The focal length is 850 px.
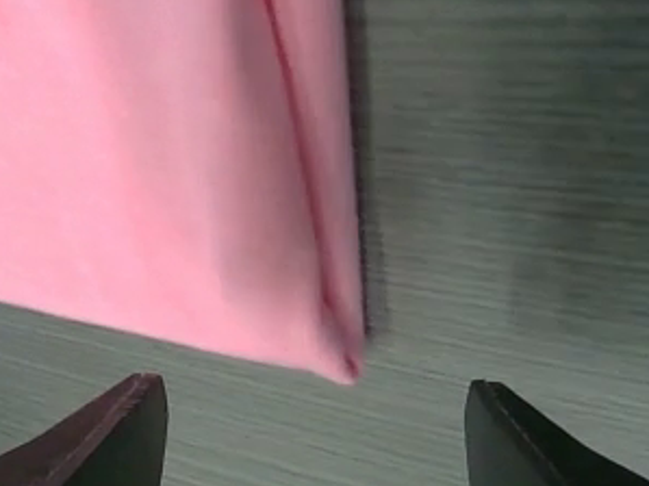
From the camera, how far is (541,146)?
138 millimetres

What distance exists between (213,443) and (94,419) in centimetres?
12.2

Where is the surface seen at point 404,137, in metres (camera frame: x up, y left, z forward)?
(0.018, -0.014, 0.150)

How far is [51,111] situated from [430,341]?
0.288ft

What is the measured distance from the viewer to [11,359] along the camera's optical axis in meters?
0.261

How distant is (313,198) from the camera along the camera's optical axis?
158 millimetres

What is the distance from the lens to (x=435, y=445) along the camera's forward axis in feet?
0.622

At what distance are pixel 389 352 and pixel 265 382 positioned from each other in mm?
40

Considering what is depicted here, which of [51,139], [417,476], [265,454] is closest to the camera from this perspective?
[51,139]

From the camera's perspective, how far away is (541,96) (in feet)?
0.439

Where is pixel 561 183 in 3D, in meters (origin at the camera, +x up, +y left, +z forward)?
(0.010, -0.039, 0.140)

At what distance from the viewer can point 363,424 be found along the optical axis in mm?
198

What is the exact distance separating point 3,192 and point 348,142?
0.274 feet

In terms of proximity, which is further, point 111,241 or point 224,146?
point 111,241

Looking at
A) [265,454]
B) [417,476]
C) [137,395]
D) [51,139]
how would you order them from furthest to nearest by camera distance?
[265,454], [417,476], [51,139], [137,395]

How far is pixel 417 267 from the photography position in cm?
16.4

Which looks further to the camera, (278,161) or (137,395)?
(278,161)

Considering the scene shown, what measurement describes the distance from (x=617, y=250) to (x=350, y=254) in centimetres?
4.9

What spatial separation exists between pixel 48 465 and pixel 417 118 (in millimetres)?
83

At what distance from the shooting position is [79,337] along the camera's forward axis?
9.29 inches

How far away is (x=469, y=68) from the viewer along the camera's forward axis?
137 millimetres

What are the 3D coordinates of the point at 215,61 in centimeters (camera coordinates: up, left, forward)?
(3.0, 1.8, 14.3)

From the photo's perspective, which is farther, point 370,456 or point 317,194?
point 370,456
